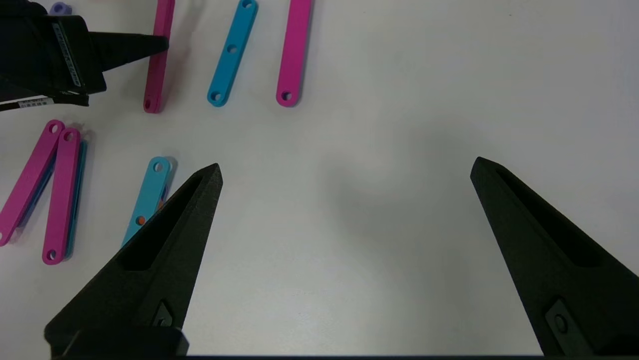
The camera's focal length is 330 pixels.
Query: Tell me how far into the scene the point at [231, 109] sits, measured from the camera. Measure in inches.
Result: 12.2 inches
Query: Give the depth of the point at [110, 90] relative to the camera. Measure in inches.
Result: 13.0 inches
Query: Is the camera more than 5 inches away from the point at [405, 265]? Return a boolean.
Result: true
